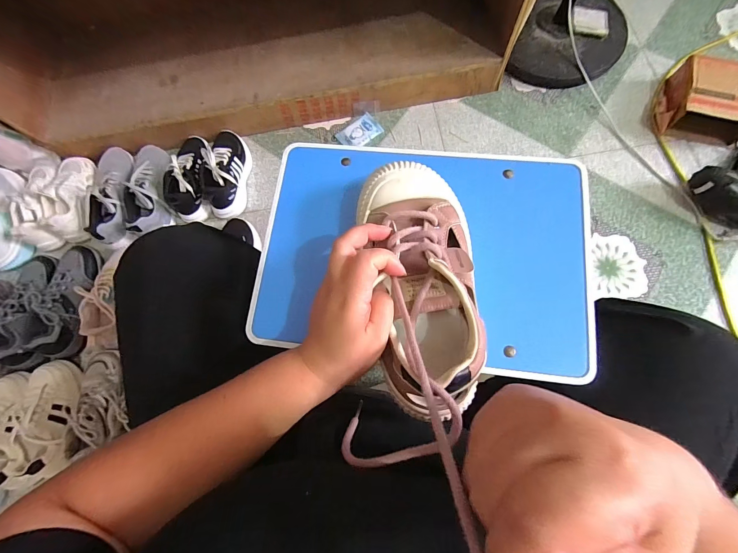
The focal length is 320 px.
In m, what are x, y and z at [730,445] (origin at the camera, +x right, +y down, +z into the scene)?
(0.301, 0.140, 0.270)

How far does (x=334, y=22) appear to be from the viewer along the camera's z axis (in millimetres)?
877

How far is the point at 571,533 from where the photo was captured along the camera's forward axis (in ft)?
0.330

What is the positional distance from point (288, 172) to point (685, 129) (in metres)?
1.034

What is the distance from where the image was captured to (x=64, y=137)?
83.5 centimetres

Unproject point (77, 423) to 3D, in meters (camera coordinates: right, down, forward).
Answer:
(-0.591, 0.300, 0.660)

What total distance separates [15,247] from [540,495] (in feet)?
4.033

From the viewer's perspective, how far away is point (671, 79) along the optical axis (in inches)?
33.73

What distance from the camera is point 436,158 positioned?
0.374 metres

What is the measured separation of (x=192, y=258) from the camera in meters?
0.377

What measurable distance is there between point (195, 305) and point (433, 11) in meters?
0.926

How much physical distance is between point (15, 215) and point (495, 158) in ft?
3.713

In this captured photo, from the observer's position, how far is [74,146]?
2.839 feet

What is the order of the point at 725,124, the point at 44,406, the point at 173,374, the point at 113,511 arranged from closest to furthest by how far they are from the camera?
the point at 113,511 < the point at 173,374 < the point at 44,406 < the point at 725,124

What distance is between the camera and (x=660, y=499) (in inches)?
4.29

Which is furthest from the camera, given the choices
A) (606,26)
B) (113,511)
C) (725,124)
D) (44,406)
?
(606,26)

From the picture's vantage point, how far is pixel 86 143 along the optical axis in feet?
2.848

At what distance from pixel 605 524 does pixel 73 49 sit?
1.439 metres

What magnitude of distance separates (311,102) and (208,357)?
0.733 metres

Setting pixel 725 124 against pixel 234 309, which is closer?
pixel 234 309

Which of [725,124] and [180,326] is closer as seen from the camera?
[180,326]

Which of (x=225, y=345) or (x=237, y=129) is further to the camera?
(x=237, y=129)

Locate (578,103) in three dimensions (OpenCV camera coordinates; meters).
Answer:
(0.577, -0.477, 0.894)
